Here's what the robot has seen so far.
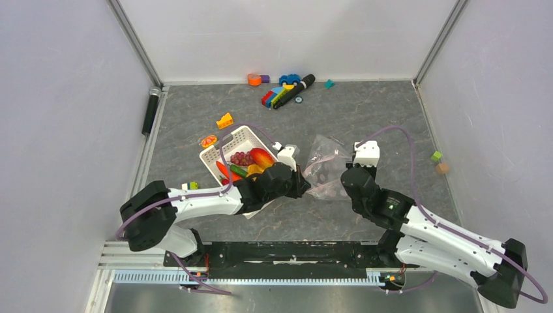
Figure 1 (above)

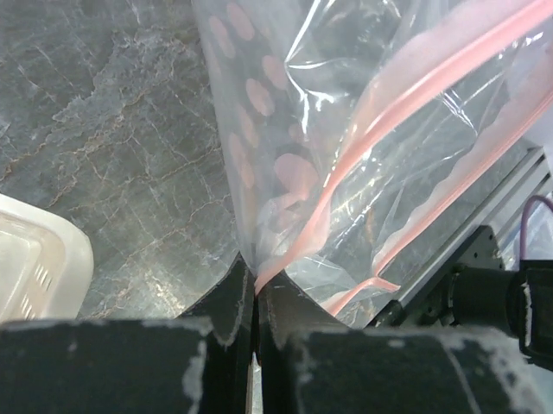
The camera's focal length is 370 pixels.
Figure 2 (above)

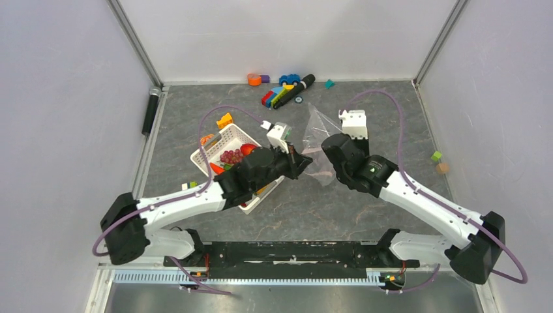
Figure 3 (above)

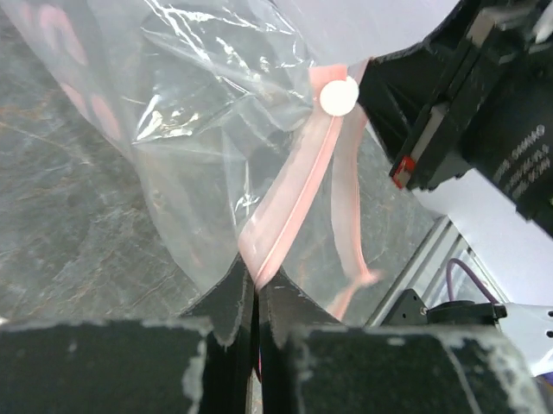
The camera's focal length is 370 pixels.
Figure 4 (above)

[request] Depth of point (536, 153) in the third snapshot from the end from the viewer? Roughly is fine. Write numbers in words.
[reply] Fifty-five centimetres.
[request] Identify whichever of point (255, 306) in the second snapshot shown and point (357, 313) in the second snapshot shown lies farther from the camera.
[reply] Point (357, 313) in the second snapshot shown.
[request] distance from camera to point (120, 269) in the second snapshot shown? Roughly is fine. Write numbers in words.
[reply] Twenty-two centimetres.
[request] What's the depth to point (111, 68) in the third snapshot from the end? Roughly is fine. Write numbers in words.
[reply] Twenty-two centimetres.
